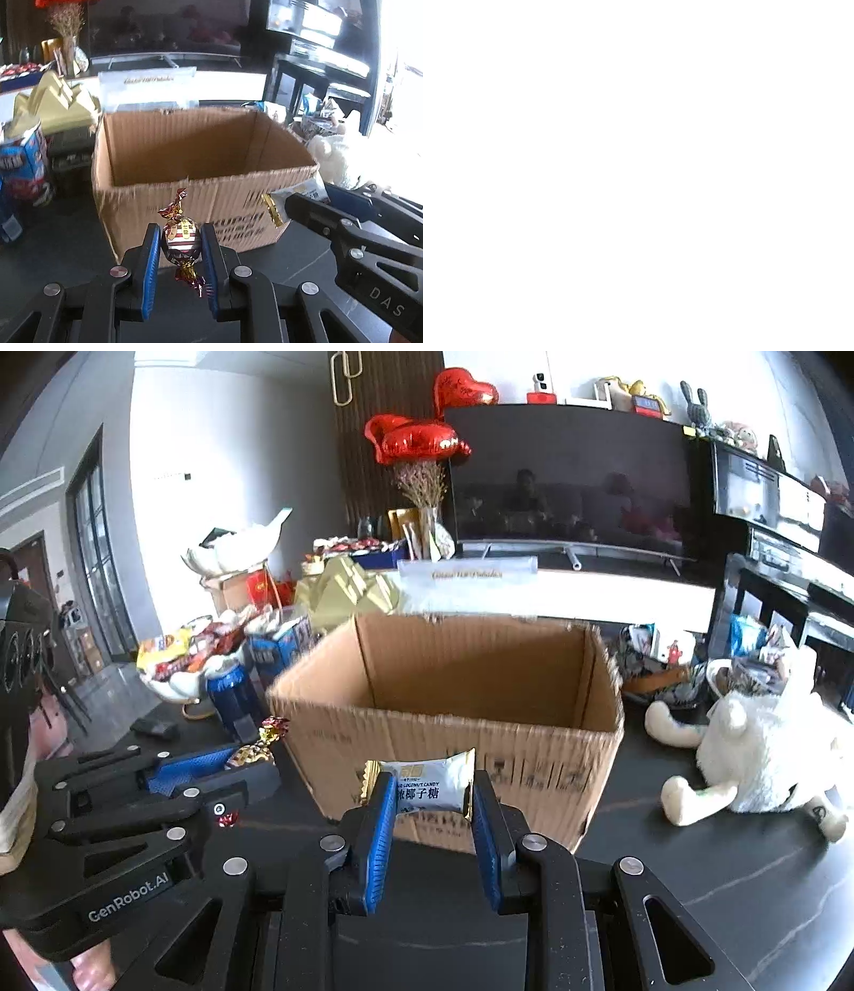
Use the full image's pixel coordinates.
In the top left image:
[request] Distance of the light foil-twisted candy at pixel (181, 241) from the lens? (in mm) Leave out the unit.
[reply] 110
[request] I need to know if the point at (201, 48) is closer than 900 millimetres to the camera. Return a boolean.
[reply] false
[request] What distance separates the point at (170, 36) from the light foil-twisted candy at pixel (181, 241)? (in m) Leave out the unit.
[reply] 1.623
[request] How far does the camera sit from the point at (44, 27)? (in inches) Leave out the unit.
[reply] 38.0
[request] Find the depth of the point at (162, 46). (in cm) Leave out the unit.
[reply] 138.4
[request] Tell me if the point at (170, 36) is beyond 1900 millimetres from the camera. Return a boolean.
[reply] false
